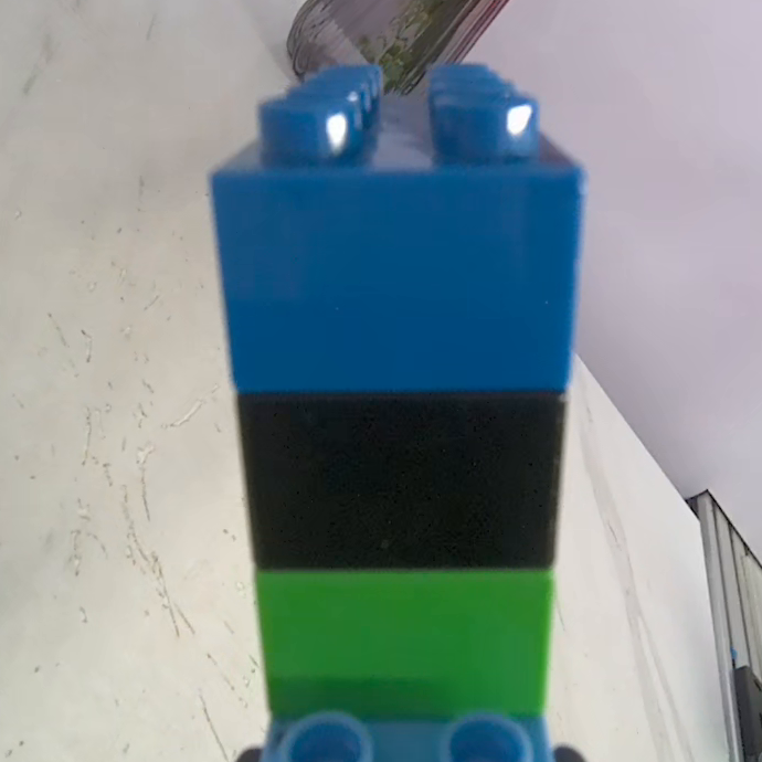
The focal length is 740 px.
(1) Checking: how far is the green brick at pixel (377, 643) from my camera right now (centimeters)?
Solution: It's 8 centimeters away.
